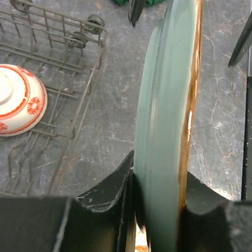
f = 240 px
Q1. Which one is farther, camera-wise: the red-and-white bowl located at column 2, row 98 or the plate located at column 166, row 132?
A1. red-and-white bowl

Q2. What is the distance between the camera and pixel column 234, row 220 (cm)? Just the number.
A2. 3.1

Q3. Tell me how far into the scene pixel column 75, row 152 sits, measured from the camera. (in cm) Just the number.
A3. 39.5

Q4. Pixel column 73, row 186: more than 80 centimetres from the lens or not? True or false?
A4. False

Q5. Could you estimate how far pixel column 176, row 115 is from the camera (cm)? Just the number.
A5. 7.3

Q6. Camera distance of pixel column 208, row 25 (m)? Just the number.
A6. 0.567

